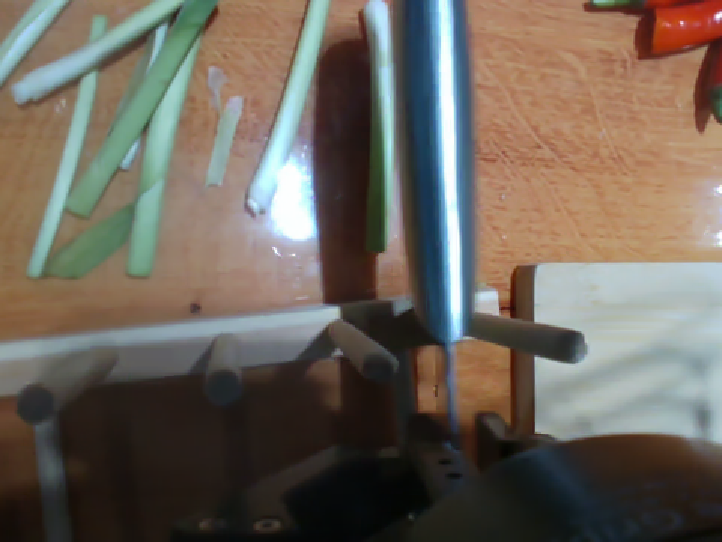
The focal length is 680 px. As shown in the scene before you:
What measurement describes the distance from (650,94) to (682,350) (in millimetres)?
110

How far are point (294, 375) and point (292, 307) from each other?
2.7 cm

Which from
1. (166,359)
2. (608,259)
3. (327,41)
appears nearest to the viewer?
(166,359)

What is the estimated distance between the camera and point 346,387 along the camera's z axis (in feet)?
0.895

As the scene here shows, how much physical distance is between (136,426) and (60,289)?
2.32 inches

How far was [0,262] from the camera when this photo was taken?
0.249 metres

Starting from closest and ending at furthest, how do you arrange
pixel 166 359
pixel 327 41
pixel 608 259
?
1. pixel 166 359
2. pixel 327 41
3. pixel 608 259

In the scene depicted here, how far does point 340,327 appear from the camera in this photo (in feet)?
0.787

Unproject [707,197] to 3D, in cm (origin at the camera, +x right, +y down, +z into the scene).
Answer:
(15.1, -3.2, 30.4)

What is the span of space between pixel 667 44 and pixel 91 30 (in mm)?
232

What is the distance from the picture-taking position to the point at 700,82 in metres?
0.303

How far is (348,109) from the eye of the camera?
274 millimetres

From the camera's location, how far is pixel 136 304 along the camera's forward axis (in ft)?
0.846

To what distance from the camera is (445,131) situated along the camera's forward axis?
0.165 m

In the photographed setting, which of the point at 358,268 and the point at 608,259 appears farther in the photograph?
the point at 608,259

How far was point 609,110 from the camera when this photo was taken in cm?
29.6

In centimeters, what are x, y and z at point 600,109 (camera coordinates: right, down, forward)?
(10.2, -6.9, 29.5)

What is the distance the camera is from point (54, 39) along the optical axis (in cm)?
25.2

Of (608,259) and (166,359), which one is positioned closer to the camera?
(166,359)

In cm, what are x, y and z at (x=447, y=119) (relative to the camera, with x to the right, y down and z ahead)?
(2.1, -3.6, 16.4)

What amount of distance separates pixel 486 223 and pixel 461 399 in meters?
0.074

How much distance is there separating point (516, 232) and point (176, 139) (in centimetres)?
14.3

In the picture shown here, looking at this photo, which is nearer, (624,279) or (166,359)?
(166,359)
